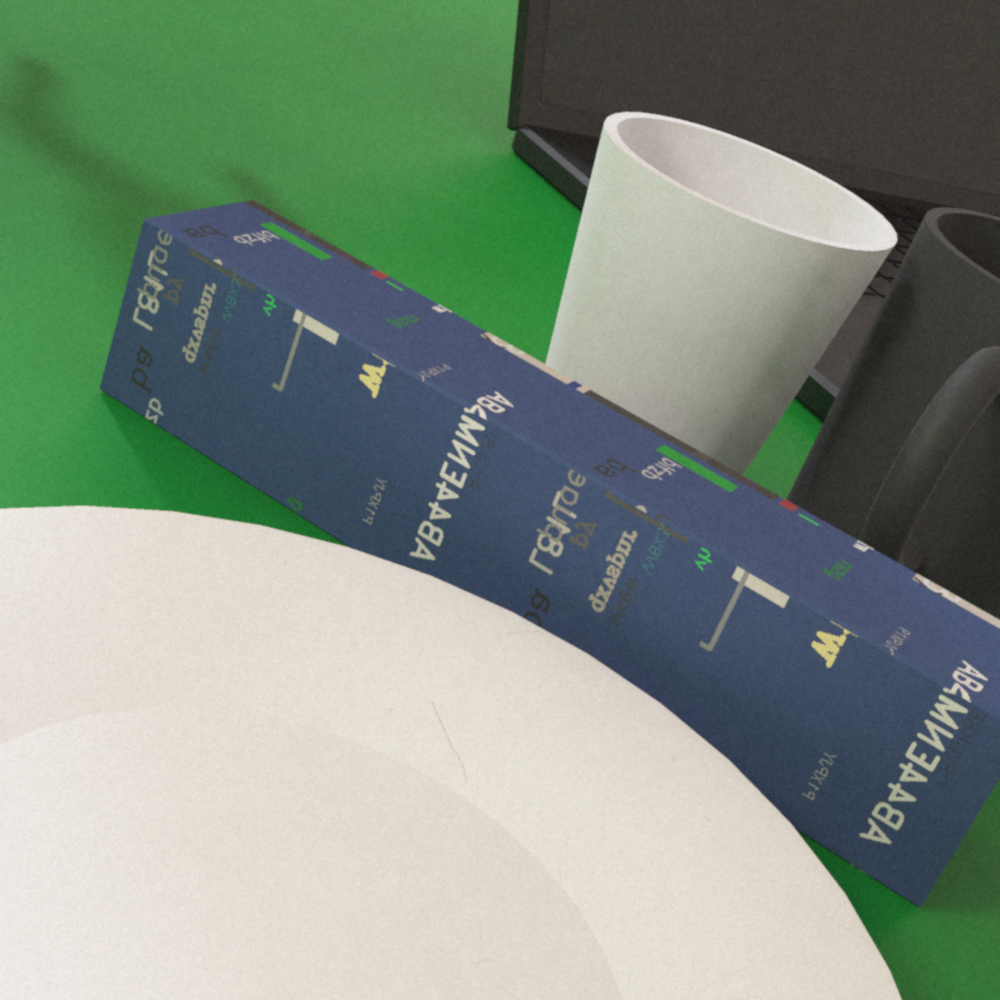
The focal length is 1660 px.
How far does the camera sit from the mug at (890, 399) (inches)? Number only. 15.3
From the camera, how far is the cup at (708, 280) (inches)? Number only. 14.2
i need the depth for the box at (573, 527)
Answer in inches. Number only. 12.6
